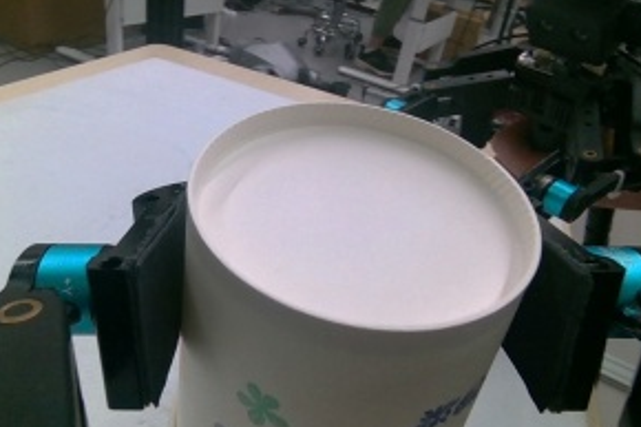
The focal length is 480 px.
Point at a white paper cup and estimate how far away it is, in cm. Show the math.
Pixel: (363, 246)
Edges: (187, 286), (516, 304)
Apparent size = sqrt((516 - 187)^2 + (304 - 286)^2) = 329 px
Physical size: about 5.3 cm
Depth = focal length * physical size / apparent size = 480 * 5.3 / 329 = 7.7 cm
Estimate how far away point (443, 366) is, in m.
0.072
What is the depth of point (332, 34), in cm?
324.6
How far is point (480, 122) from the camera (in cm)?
27.5
